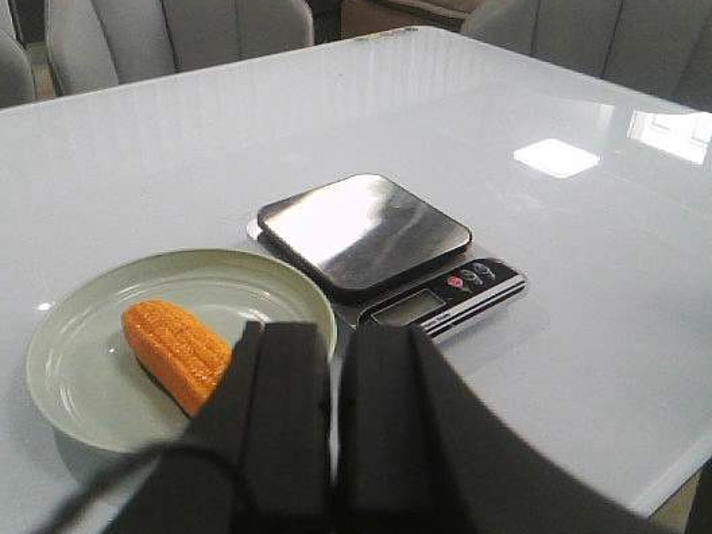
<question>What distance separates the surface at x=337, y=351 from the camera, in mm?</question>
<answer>469 mm.</answer>
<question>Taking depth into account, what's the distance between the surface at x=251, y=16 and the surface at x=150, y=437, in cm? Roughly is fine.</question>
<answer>98 cm.</answer>
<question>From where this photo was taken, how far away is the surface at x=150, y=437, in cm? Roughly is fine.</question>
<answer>40 cm.</answer>
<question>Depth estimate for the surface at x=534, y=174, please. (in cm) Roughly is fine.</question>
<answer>71 cm.</answer>
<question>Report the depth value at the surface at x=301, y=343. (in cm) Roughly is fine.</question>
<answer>11 cm.</answer>
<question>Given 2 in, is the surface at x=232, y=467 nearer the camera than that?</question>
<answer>No.</answer>
